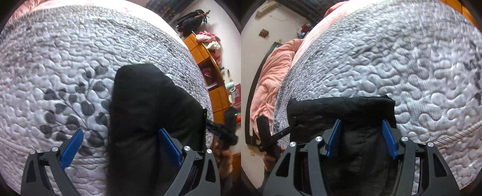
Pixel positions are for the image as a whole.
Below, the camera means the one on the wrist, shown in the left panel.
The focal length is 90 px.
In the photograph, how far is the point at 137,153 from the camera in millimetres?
114

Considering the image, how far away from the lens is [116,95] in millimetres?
149

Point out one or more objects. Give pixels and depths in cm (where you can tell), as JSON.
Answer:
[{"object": "black pants", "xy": [150, 114]}, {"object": "grey-white quilt", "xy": [67, 68], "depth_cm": 13.9}, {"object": "orange wooden cabinet", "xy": [211, 72]}]

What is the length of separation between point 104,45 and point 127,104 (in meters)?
0.149

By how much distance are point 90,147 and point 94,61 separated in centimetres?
15.2

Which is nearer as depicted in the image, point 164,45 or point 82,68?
point 82,68

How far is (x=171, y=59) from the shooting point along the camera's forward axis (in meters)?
0.294

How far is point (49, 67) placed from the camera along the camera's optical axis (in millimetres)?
124

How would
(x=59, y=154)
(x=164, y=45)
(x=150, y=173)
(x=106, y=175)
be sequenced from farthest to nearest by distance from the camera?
(x=164, y=45), (x=106, y=175), (x=150, y=173), (x=59, y=154)

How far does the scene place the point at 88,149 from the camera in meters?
0.122

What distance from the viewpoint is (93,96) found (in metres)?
0.144

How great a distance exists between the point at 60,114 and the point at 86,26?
9.52 inches

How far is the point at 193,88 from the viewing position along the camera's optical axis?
0.311m

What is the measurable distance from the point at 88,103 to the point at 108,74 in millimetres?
64

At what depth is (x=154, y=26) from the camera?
1.243ft

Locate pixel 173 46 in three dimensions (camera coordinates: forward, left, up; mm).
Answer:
(373, -296, 309)

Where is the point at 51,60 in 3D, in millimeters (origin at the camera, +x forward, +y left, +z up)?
(129, 132, 81)

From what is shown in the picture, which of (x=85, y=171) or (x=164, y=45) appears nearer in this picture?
(x=85, y=171)
